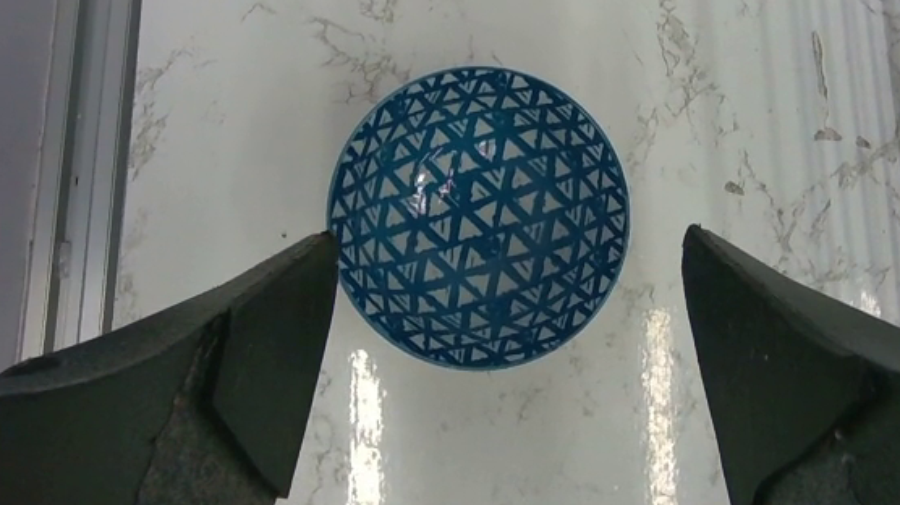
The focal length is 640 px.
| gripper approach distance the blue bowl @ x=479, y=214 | 9 cm. |
